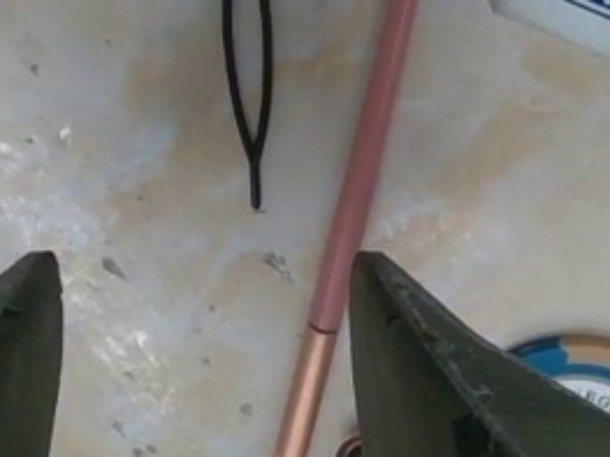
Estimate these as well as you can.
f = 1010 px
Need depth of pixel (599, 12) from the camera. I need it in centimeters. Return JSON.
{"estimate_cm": 13}
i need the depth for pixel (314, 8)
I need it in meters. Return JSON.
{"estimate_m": 0.15}
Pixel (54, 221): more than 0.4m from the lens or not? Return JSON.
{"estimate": false}
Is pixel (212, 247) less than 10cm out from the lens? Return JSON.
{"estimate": false}
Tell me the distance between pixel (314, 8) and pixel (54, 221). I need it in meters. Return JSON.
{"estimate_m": 0.06}
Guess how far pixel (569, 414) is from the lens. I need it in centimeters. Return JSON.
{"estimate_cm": 9}
